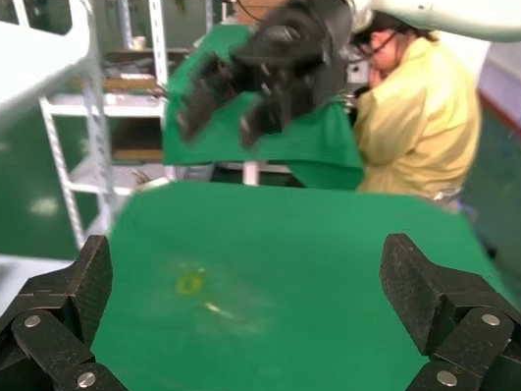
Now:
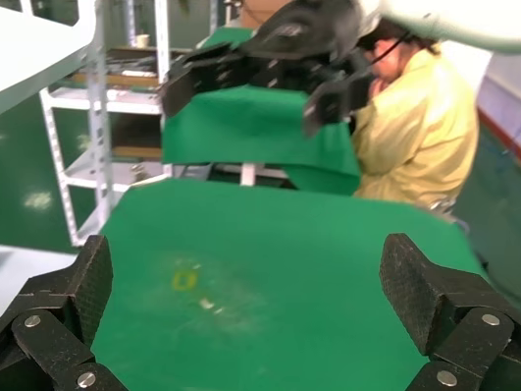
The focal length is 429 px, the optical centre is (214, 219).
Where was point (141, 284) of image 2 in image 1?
[146, 289]
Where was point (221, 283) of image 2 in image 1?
[225, 285]
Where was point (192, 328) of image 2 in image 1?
[199, 331]
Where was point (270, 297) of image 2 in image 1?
[275, 296]
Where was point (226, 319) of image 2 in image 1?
[231, 322]
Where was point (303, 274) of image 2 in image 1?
[308, 272]
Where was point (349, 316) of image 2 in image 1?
[355, 312]
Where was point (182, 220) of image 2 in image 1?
[185, 223]
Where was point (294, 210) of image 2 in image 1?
[297, 208]
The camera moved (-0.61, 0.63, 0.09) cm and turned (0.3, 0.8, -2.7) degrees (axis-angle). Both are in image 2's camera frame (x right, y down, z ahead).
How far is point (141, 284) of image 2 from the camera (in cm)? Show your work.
Match in image 1: (146, 289)
Lens distortion: small
Corrected for the turn = (146, 289) rotated by (-0.3, -0.8, 2.7) degrees = (136, 288)
Disparity in x = 136 - 141 = -5 px, too small to triangulate
Depth ≈ 57.8 cm
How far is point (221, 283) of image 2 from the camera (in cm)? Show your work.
Match in image 1: (225, 285)
Lens distortion: small
Corrected for the turn = (225, 285) rotated by (-0.3, -0.8, 2.7) degrees = (216, 288)
Disparity in x = 216 - 221 = -5 px, too small to triangulate
Depth ≈ 58.9 cm
